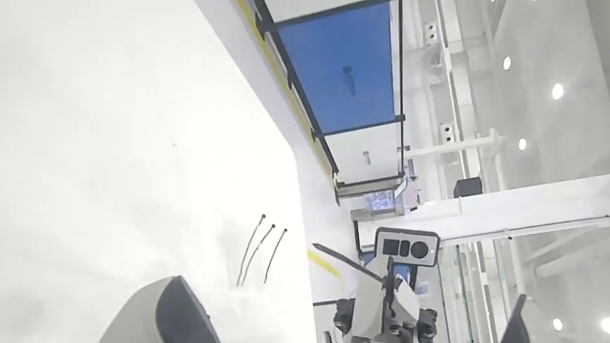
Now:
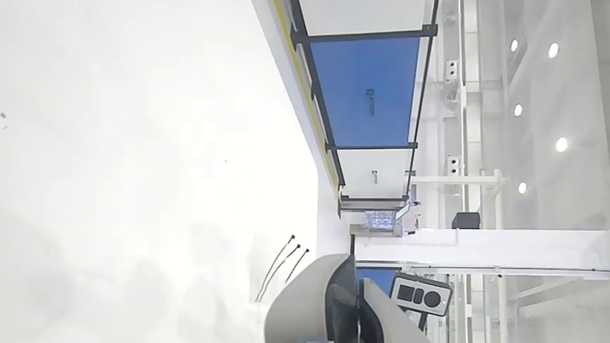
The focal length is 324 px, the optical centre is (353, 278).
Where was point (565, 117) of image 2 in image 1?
[557, 61]
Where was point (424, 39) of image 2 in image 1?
[393, 3]
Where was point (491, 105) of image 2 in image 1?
[478, 63]
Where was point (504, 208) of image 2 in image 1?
[505, 168]
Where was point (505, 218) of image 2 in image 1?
[508, 178]
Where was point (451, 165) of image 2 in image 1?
[445, 133]
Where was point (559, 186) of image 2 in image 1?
[560, 134]
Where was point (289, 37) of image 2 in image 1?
[255, 27]
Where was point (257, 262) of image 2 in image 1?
[232, 249]
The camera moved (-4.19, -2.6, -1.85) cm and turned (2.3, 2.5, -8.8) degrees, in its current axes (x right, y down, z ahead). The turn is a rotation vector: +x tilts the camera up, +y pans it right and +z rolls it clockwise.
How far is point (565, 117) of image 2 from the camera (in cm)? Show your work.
In image 1: (557, 61)
Lens distortion: small
Corrected for the turn = (557, 61) rotated by (-2.3, -2.5, 8.8) degrees = (561, 116)
Parallax in x = 561 - 565 = -4 px, too small to triangulate
Depth by eye ≈ 365.6 cm
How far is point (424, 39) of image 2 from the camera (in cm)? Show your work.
In image 1: (393, 3)
Lens distortion: small
Corrected for the turn = (393, 3) rotated by (-2.3, -2.5, 8.8) degrees = (417, 34)
Parallax in x = 417 - 424 = -7 px, too small to triangulate
Depth by eye ≈ 213.6 cm
